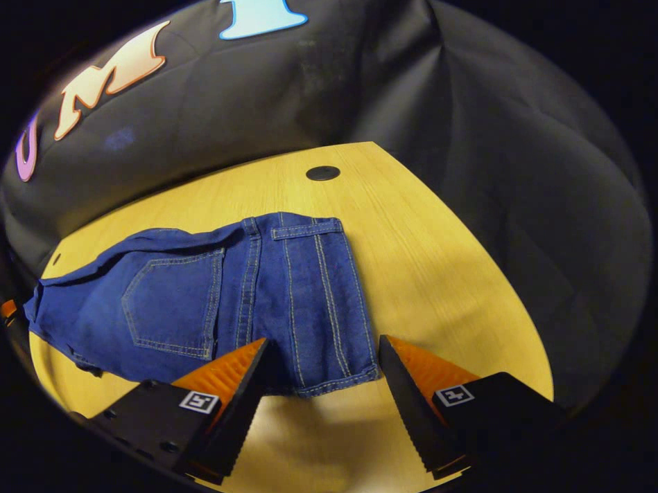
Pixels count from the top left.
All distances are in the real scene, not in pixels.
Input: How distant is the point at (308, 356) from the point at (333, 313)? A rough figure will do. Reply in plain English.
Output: Roughly 0.04 m.
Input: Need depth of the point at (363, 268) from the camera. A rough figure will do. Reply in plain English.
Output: Around 0.21 m.
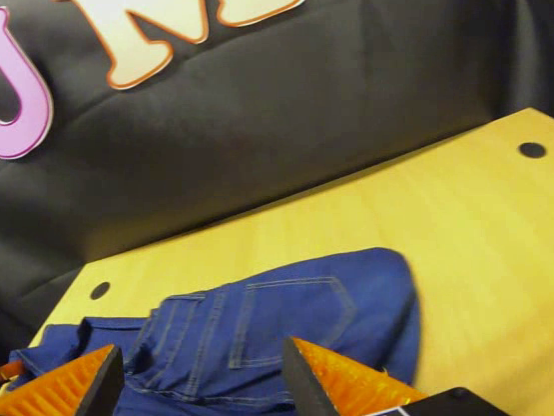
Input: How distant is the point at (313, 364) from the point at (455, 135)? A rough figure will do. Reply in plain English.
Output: Roughly 0.65 m.
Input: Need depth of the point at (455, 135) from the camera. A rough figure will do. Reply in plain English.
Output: Around 0.60 m.
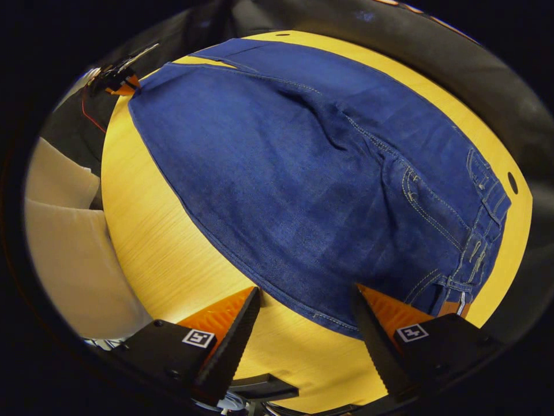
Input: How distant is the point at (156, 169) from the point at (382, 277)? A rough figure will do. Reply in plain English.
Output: Roughly 0.27 m.
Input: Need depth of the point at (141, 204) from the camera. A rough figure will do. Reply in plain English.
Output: Around 0.18 m.
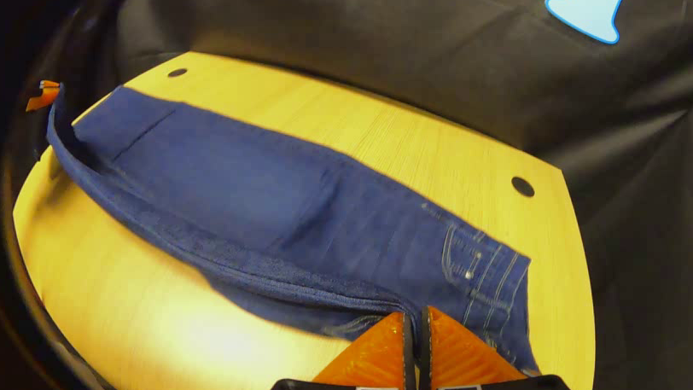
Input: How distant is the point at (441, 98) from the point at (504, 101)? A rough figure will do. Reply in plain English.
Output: Roughly 0.15 m.
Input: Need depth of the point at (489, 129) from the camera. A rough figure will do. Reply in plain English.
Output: Around 0.58 m.
